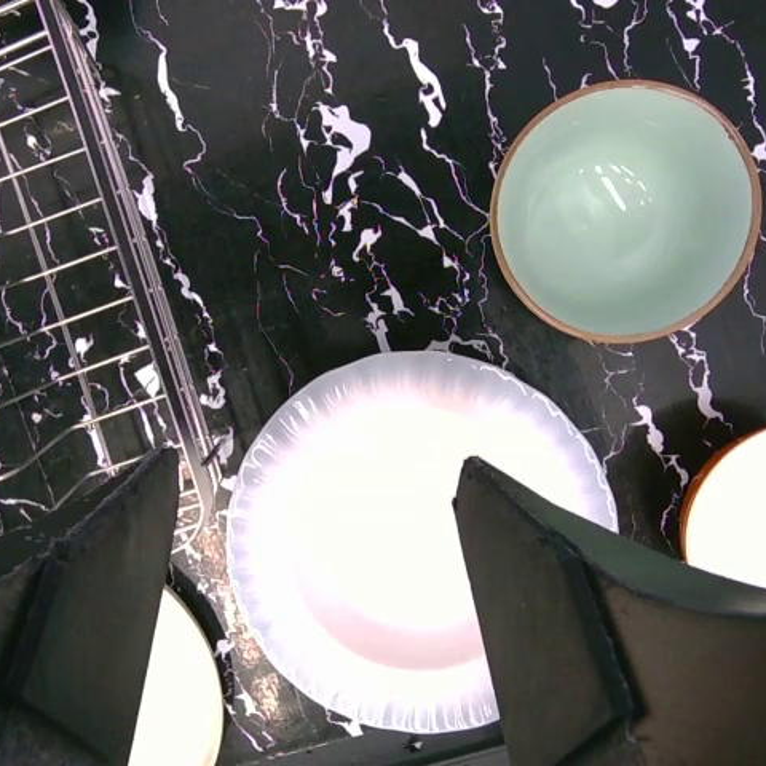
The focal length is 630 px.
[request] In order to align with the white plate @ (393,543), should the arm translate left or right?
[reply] right
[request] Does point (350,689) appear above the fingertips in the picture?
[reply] no
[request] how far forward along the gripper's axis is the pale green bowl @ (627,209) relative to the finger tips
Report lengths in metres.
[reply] 0.201 m
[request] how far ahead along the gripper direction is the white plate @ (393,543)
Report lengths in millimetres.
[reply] 86 mm
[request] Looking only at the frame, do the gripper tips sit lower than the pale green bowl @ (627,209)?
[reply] yes
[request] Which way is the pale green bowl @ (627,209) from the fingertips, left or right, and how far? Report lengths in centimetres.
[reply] 16.5 cm right
